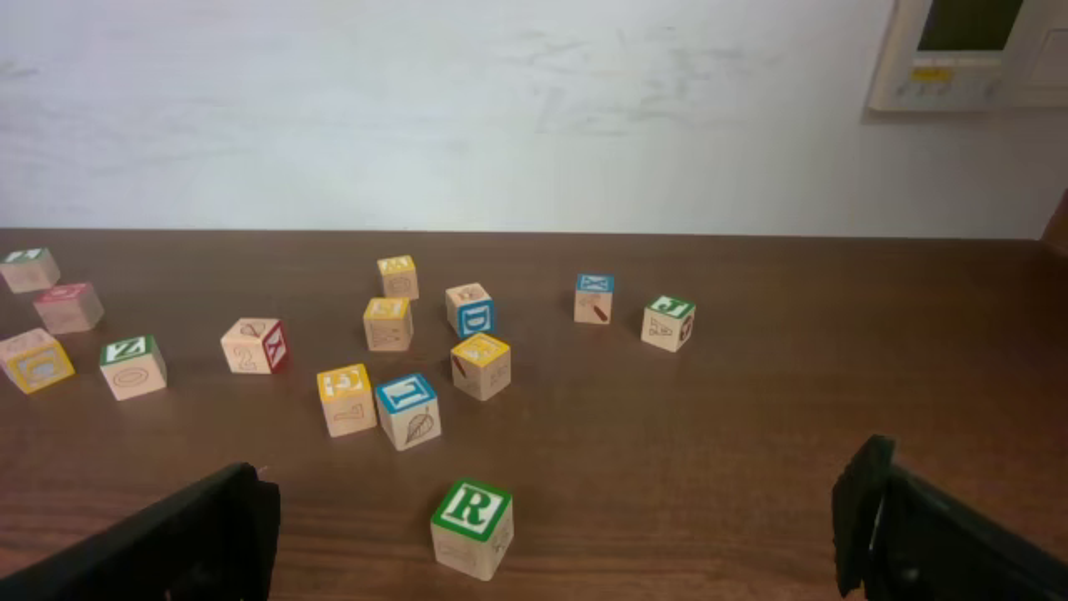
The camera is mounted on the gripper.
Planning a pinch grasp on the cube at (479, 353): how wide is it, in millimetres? 39 mm
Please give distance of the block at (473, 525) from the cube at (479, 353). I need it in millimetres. 136 mm
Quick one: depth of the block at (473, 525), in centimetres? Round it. 25 cm
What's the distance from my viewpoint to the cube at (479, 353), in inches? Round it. 15 in
